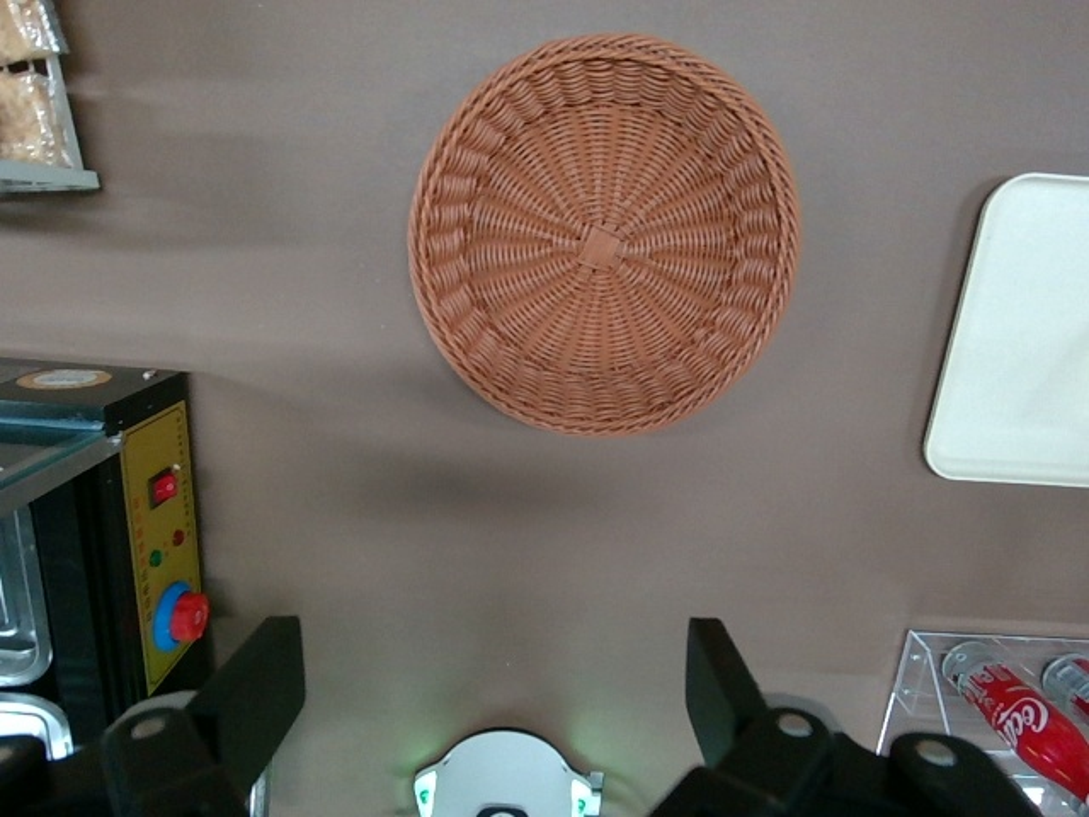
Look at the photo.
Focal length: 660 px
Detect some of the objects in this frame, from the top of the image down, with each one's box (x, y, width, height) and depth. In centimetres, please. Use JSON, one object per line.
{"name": "round wicker basket", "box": [408, 36, 392, 400], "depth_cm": 53.5}
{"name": "white rectangular tray", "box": [924, 174, 165, 313], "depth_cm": 59.5}
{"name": "black and yellow machine", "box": [0, 357, 213, 399], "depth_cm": 49.8}
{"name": "clear plastic bin", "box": [878, 630, 211, 187], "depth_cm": 68.8}
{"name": "red soda bottle", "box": [941, 642, 148, 163], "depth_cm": 56.9}

